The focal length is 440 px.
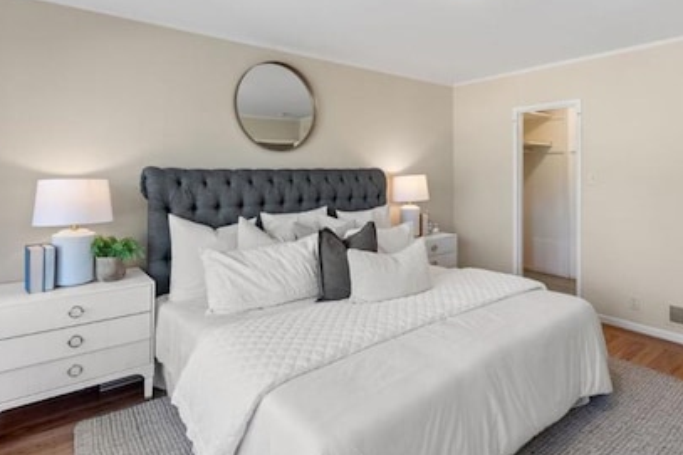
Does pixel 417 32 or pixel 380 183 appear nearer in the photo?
pixel 417 32

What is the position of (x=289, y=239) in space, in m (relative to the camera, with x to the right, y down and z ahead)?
(-0.35, 0.07, 3.04)

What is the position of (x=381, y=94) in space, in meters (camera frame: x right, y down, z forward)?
(0.42, -1.35, 4.32)

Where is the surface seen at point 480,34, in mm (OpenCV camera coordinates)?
(1068, -1475, 3190)

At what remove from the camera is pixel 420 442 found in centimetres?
152

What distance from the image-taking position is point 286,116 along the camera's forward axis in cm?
368

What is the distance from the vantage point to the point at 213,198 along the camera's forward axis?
3.14 metres

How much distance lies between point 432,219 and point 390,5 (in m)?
2.62

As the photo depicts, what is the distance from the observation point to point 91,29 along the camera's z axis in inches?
111

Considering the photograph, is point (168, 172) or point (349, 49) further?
point (349, 49)

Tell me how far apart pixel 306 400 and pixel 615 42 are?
11.9 feet

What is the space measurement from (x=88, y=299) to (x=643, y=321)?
13.5 feet

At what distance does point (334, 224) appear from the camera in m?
3.27

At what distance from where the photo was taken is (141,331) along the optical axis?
8.72 ft

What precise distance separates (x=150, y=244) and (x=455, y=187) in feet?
11.1

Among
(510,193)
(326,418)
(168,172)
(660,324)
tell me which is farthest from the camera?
(510,193)

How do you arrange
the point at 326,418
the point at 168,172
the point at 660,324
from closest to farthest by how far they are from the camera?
the point at 326,418 → the point at 168,172 → the point at 660,324

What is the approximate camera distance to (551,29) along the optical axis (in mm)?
3045

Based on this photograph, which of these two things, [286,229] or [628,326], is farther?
[628,326]

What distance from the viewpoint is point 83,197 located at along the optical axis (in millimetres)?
2480

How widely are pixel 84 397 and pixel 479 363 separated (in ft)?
7.97

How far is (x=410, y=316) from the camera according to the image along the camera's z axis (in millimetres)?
2189

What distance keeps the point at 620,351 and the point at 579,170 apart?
161 centimetres
